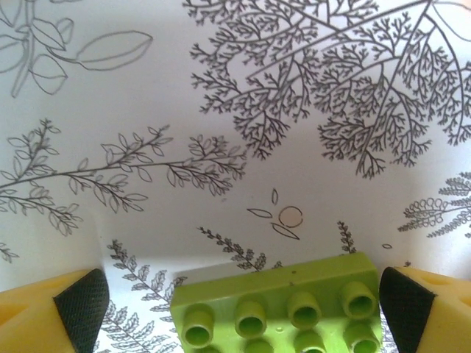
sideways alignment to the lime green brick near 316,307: Right: 0.9 inches
